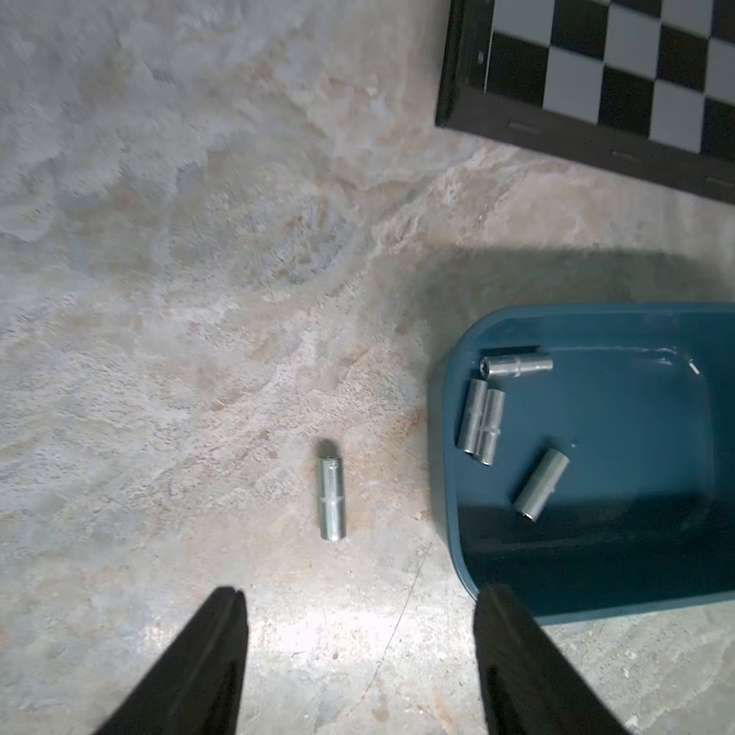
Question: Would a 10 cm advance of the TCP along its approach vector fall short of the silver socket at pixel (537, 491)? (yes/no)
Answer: yes

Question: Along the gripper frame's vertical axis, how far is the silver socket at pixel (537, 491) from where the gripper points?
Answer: 10.7 cm down

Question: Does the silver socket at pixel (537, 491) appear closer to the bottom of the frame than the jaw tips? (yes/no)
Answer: no

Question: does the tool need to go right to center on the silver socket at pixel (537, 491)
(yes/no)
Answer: yes

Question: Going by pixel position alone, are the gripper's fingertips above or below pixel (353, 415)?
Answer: below

